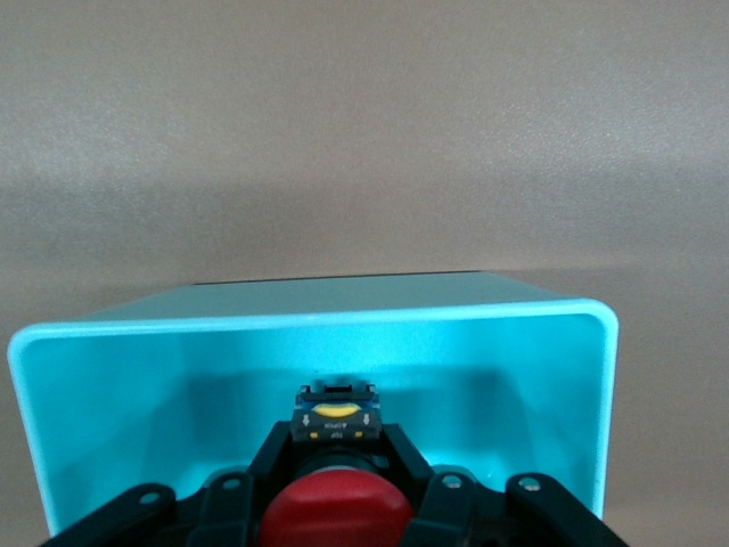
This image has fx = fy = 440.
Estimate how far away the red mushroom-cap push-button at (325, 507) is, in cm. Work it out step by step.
True size ~ 3.4 cm
Edge pixels: (268, 507), (410, 507)
Size in pixels = 410 - 268 = 142 px
Distance from the camera = focal length * true size / size in pixels = 440 * 3.4 / 142 = 10.5 cm
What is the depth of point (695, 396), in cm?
18.3
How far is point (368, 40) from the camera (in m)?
0.153
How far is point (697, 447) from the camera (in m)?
0.189
